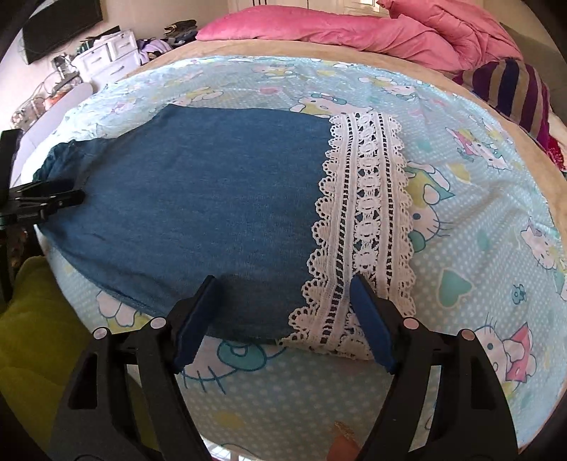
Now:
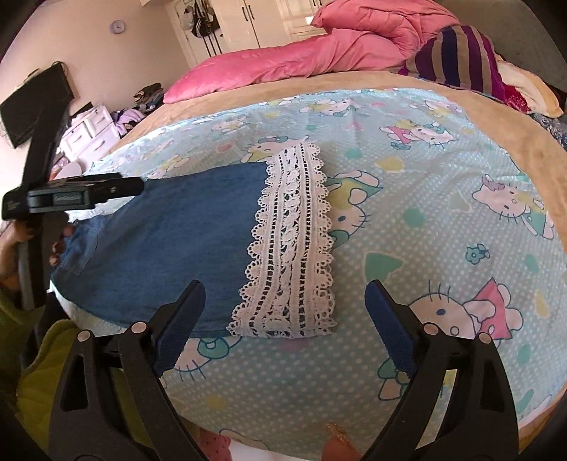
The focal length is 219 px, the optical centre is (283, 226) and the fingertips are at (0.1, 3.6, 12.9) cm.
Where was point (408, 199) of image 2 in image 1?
[481, 218]
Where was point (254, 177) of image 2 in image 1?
[313, 133]
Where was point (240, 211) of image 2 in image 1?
[293, 171]
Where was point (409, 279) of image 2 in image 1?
[474, 307]
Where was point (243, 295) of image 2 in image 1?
[308, 297]
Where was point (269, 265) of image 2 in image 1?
[338, 261]
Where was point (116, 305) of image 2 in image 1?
[101, 261]
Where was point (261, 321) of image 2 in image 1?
[338, 338]
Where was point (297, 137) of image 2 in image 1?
[358, 105]
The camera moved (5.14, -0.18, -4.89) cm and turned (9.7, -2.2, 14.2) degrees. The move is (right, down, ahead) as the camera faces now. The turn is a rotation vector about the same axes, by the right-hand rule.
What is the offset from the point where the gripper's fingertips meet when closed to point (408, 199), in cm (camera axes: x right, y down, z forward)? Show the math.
Same point in image 1: (481, 218)
Lens distortion: too large to triangulate
Depth ≈ 17.8 cm
Right of the camera ≈ 11.6 cm
Down from the camera ≈ -2.5 cm
Offset = (right, down, depth) - fingertips = (11.6, -2.5, 17.8) - (0.1, 3.6, 12.9) = (11.5, -6.1, 4.9) cm
Between the fingers? no
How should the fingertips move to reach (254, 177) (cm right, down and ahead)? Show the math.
Same point in image 1: (313, 133)
Lens distortion: small
With the camera's turn undone = (313, 133) rotated by (-9.7, 2.2, -14.2) degrees = (301, 168)
Shift in x = 301 - 254 = 47 px
Pixels from centre = 301 - 283 = 18 px
Depth = (focal length · move right - pixels from centre · move ahead) / shift = (219 · 5.14 - 18 · (-4.89)) / 47 = (1125.66 - (-88.02)) / 47 = 1213.68 / 47 = 25.8 cm
Right of the camera ≈ -3.6 cm
Down from the camera ≈ -5.9 cm
Offset = (right, down, depth) - fingertips = (-3.6, -5.9, 25.8) - (0.1, 3.6, 12.9) = (-3.7, -9.5, 12.9) cm
Between the fingers? no
